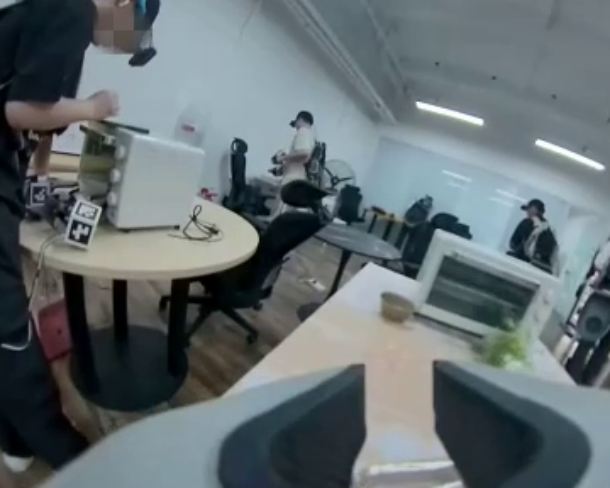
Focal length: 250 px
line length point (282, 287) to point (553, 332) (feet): 15
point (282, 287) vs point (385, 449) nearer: point (385, 449)
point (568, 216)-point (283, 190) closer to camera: point (283, 190)
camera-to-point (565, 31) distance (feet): 4
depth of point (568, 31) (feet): 4
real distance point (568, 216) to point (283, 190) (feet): 17
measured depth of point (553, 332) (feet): 9
